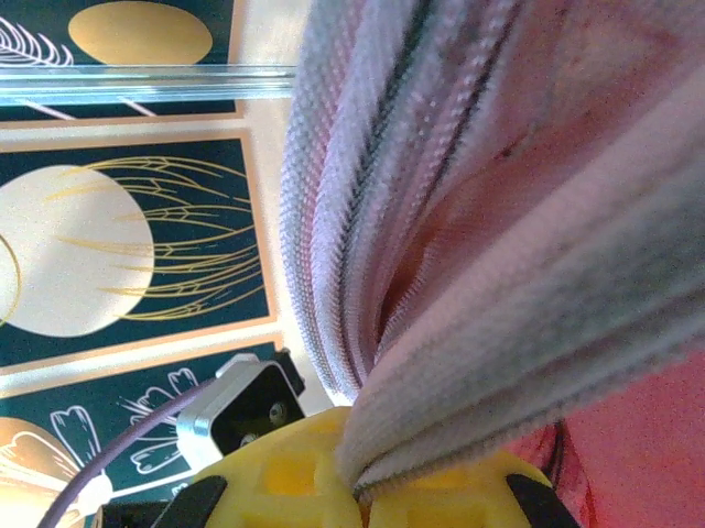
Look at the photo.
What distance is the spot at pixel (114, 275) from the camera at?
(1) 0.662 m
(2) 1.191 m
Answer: 1
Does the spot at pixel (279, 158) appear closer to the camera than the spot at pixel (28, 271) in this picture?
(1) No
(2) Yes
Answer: 1
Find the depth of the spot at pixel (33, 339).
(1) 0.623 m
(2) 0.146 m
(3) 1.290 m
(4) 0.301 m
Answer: 1
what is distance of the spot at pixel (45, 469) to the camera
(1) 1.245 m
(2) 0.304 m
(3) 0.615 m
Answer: 3
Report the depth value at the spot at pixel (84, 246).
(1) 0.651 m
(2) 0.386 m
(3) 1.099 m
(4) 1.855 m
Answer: 1
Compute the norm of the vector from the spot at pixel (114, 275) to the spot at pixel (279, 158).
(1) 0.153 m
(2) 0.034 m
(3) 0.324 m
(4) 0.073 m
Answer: 3
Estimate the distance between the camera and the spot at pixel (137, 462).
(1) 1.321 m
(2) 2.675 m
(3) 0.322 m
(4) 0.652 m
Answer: 4
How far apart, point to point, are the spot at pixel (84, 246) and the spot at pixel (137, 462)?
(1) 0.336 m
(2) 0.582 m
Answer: 1
